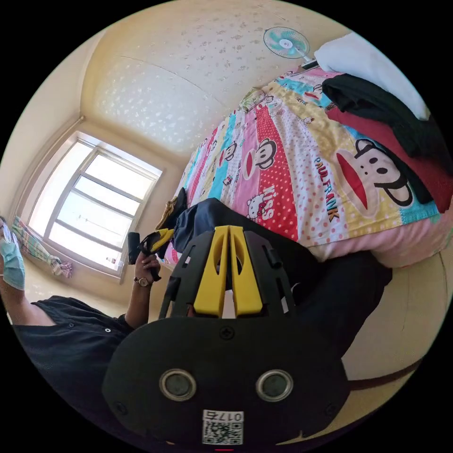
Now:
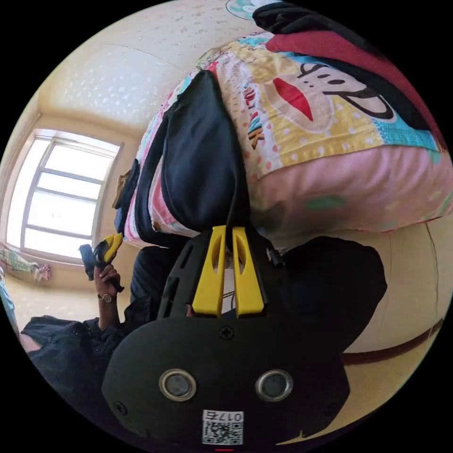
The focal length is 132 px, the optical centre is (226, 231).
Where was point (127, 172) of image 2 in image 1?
[175, 199]
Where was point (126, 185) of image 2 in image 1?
[174, 211]
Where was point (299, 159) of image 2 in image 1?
[357, 234]
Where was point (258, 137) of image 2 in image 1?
[334, 215]
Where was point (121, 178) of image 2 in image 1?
[169, 203]
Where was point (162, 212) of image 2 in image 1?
hidden
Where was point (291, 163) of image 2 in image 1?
[353, 236]
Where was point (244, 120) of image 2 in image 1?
[320, 195]
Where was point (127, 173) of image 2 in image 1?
[175, 200]
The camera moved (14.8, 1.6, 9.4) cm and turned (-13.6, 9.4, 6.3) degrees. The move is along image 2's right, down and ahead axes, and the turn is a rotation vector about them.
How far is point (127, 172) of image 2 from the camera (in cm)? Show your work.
Same point in image 1: (175, 199)
Lens distortion: too large to triangulate
Depth: about 85.6 cm
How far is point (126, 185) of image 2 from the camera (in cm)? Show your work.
Same point in image 1: (174, 211)
Lens distortion: too large to triangulate
Depth: about 77.8 cm
